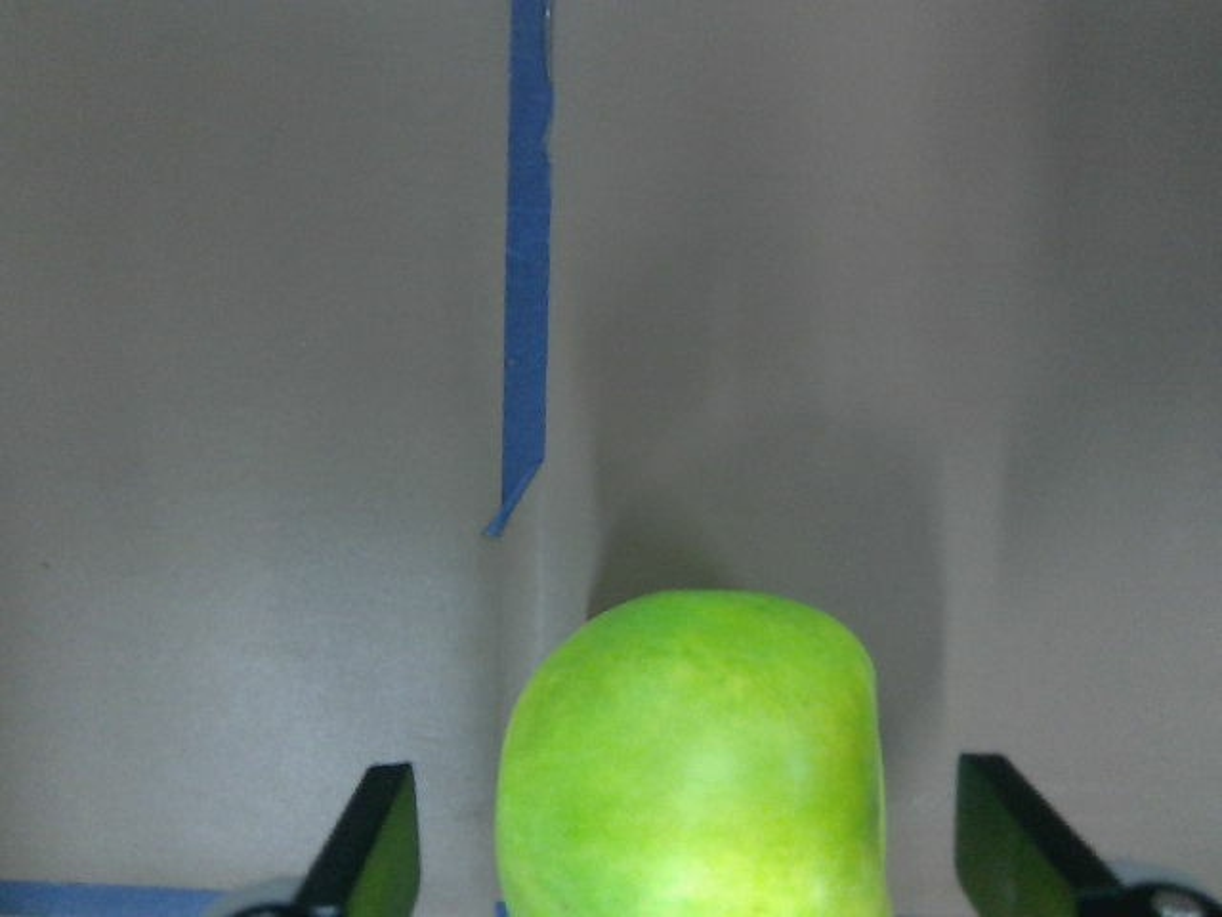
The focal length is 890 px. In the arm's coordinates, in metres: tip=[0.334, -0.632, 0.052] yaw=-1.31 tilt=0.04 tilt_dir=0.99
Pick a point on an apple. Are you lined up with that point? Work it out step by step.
Apple: pixel (694, 763)
Going straight down, the gripper lands at: (680, 778)
Offset right in the picture ~ 0.003 m
Offset up in the picture ~ 0.006 m
Picture right, in the arm's axes = (cos(yaw), sin(yaw)) = (cos(-1.31), sin(-1.31)) = (0.258, -0.966)
Picture up, in the arm's axes = (-sin(yaw), cos(yaw)) = (0.966, 0.258)
Move = offset right * picture right + offset up * picture up = 0.003 * (0.258, -0.966) + 0.006 * (0.966, 0.258) = (0.007, -0.001) m
Target = tip + move = (0.334, -0.632) + (0.007, -0.001) = (0.341, -0.633) m
Distance to move = sqrt(0.007**2 + (-0.001)**2) = 0.007 m
Lined up (within 0.02 m)? 0.007 < 0.02, so yes
